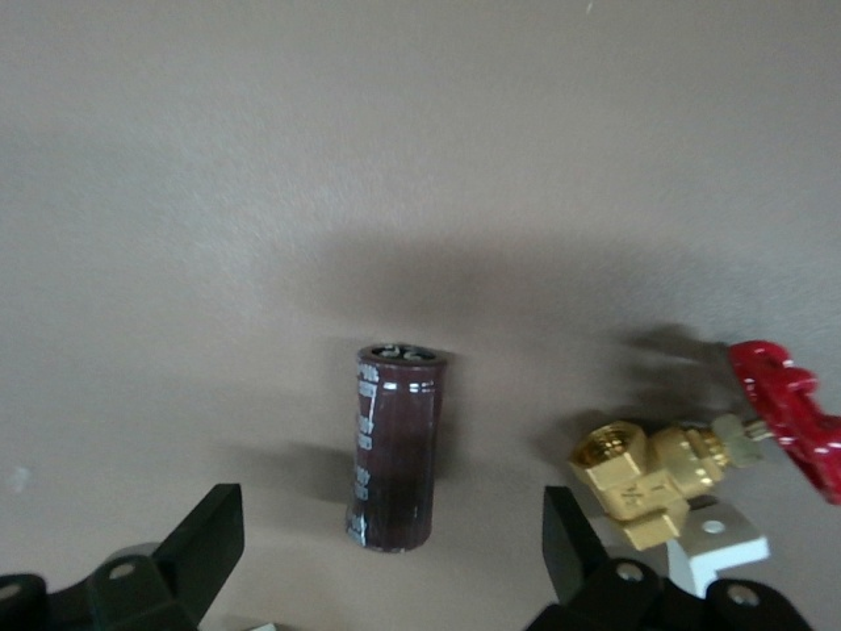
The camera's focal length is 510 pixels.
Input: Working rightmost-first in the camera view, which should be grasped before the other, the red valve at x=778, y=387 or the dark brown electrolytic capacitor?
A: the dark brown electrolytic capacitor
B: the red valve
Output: B
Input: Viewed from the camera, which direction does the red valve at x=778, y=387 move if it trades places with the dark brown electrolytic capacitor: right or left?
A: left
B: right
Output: A
